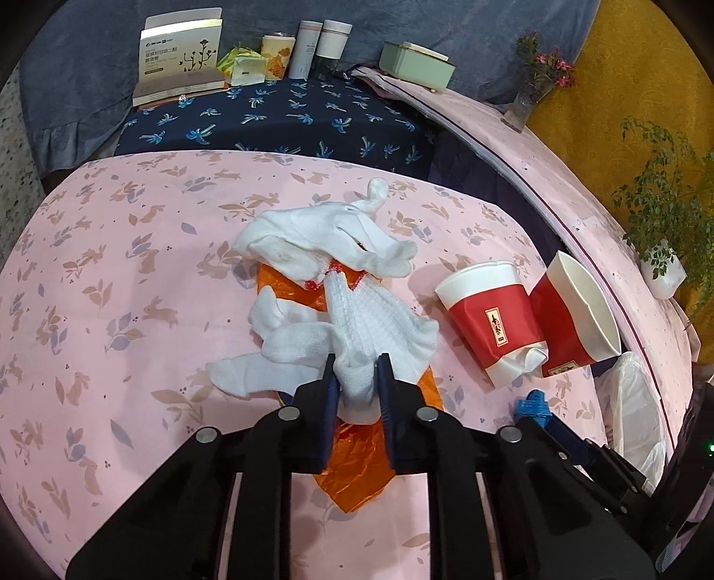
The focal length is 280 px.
Question: From the camera's point of view, is the surface at (256, 322) more than 8 cm away?
Answer: Yes.

Question: Which is nearer to us in this shot, the surface at (462, 80) or the surface at (242, 379)?
Answer: The surface at (242, 379).

Question: Need the farther of the surface at (304, 271) and the surface at (253, 111) from the camera.
Answer: The surface at (253, 111).

Question: Distance between the surface at (256, 322) and the surface at (462, 80) please
Answer in cm.
Answer: 114.5 cm.

Question: Based on this photo, what's the distance between the surface at (407, 57) and the surface at (253, 111) (cm)?
Answer: 46.0 cm.

Question: how far past the surface at (408, 502) is the surface at (407, 57), depth-wise
Answer in cm.
Answer: 41.3 cm.

Question: How far does the surface at (304, 271) sit from the surface at (408, 502) (cm)?
Answer: 14.7 cm.

